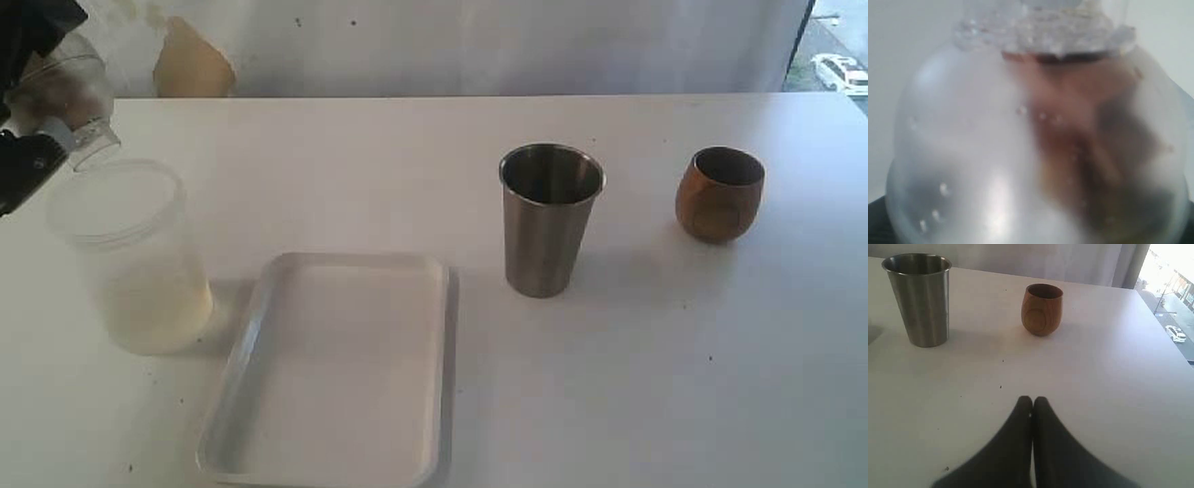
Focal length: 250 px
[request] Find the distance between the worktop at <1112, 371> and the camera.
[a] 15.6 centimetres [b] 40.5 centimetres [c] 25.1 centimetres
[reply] [b]
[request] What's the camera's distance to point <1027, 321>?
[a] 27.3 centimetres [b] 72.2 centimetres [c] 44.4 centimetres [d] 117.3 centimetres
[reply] [c]
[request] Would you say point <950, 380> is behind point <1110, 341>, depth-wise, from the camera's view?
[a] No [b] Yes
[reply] [a]
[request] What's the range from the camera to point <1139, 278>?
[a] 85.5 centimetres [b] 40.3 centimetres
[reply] [a]
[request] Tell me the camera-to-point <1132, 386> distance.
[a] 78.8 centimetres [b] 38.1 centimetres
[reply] [b]
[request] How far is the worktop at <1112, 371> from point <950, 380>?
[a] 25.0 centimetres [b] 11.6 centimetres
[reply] [a]
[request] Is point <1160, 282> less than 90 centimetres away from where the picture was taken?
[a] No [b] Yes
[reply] [a]
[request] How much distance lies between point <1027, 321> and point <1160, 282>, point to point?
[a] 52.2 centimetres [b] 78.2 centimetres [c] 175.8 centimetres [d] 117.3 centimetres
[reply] [c]
